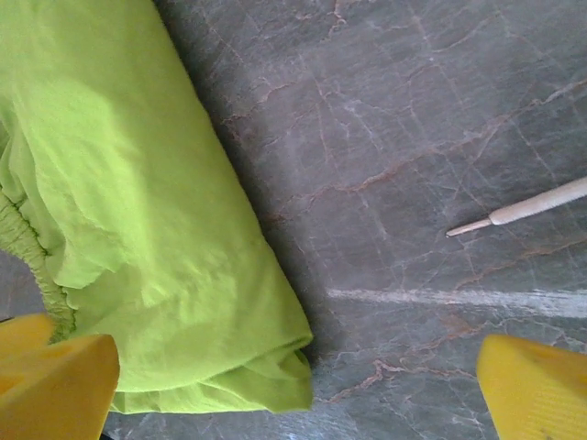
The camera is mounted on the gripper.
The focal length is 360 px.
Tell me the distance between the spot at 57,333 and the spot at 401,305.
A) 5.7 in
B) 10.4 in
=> B) 10.4 in
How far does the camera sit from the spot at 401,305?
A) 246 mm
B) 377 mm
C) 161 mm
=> C) 161 mm
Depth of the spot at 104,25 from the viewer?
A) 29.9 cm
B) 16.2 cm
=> B) 16.2 cm
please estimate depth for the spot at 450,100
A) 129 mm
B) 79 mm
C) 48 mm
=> A) 129 mm
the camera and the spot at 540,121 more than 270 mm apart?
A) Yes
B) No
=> B) No
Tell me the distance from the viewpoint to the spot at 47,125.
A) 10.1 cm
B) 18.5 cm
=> B) 18.5 cm
